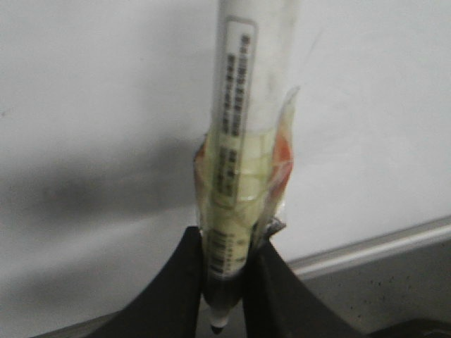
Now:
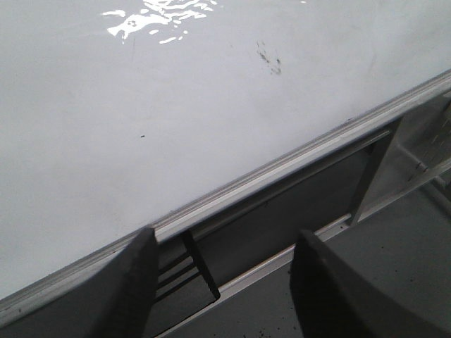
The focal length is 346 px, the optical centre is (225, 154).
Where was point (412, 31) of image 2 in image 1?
out of view
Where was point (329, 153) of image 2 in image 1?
out of view
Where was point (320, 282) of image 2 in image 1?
on the gripper
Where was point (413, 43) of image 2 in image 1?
out of view
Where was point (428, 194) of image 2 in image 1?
out of view
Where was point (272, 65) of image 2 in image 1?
out of view
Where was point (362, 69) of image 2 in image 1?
out of view
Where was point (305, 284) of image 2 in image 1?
on the gripper
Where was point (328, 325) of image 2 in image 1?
on the gripper
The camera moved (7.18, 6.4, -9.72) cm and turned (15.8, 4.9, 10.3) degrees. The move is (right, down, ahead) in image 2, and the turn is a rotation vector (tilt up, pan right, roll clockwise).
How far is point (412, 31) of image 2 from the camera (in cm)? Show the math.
Same point in image 1: out of view, so can't triangulate
Estimated depth ≈ 30.8 cm
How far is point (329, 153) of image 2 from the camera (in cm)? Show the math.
Same point in image 1: out of view, so can't triangulate
Estimated depth ≈ 31.0 cm
